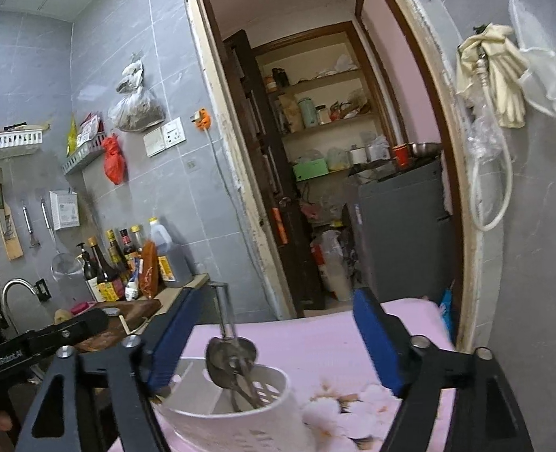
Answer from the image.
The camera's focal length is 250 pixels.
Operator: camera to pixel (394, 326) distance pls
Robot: around 0.082 metres
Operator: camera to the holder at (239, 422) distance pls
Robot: around 0.151 metres
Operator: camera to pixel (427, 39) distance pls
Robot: around 0.507 metres
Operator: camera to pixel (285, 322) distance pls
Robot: around 0.449 metres
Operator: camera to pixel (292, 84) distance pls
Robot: around 1.814 metres
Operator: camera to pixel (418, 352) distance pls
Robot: around 0.067 metres
